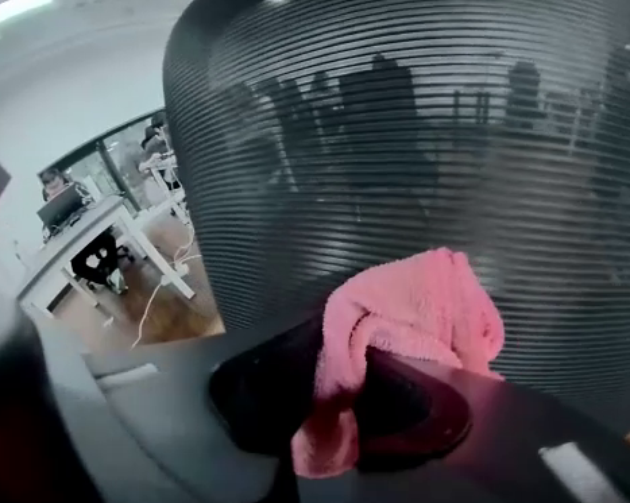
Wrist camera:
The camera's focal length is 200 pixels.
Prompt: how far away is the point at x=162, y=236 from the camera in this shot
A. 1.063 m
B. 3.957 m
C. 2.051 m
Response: C.

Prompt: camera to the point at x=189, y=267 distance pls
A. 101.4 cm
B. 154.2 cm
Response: B.

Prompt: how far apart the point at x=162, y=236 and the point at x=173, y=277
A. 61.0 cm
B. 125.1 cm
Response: B.

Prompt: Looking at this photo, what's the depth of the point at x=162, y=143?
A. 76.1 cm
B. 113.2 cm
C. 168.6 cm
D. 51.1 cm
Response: C.

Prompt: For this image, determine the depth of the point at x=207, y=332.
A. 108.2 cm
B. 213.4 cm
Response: A.

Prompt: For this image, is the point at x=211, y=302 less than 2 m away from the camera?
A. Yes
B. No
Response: A.

